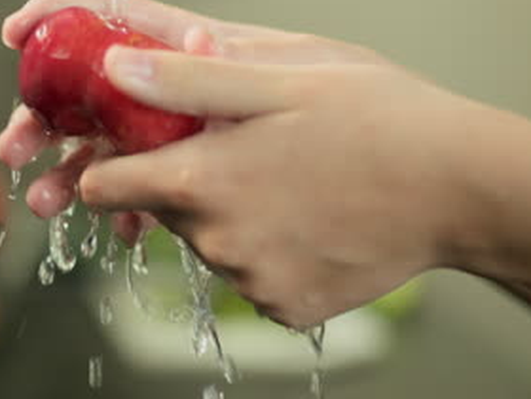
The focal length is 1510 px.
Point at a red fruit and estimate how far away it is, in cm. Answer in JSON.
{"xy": [88, 86], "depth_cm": 51.8}
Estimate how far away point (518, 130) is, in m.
0.518
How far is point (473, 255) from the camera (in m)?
0.530
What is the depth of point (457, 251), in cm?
52.9
